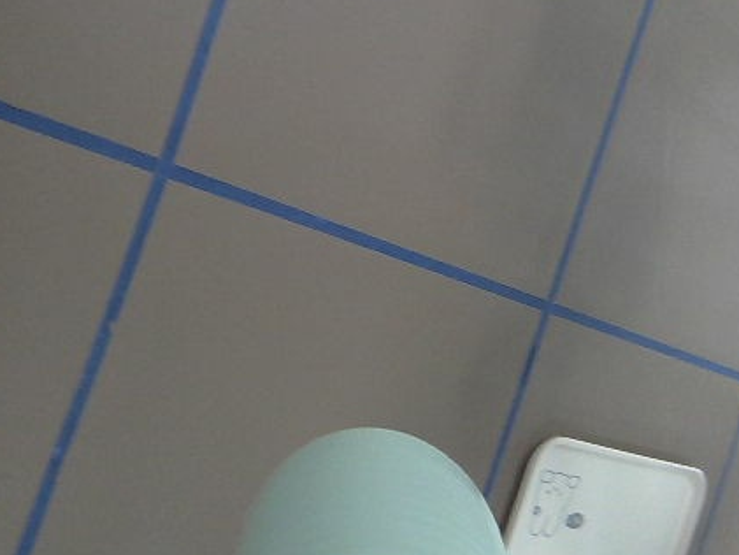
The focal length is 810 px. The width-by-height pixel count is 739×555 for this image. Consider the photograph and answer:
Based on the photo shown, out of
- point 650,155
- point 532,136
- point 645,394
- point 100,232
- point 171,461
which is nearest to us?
point 100,232

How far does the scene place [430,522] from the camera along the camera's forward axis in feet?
0.509

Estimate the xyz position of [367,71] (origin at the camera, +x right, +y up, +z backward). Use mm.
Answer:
(-1, 142, -555)

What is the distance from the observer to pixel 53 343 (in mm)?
468

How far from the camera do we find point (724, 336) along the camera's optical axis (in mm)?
827

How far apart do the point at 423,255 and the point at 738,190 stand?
0.376 metres

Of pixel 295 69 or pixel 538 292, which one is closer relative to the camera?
pixel 295 69

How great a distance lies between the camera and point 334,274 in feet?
1.860

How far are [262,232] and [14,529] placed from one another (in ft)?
0.762

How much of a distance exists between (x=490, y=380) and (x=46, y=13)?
1.389ft

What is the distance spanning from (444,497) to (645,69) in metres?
0.621

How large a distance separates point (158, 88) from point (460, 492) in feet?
1.222

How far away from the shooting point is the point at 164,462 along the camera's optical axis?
520 millimetres

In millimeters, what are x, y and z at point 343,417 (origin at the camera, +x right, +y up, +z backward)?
(-19, -100, -589)

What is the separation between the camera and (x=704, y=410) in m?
0.827

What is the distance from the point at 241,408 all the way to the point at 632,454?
40.3cm

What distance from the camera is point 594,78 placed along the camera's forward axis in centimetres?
67.2

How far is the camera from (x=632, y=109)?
703mm

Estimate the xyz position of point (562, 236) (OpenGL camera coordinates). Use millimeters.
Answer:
(158, 34, -681)

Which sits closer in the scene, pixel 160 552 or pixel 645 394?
pixel 160 552

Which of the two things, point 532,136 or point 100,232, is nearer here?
point 100,232

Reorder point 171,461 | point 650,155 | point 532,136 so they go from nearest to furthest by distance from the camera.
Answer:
point 171,461, point 532,136, point 650,155

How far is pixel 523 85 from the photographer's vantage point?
633 mm
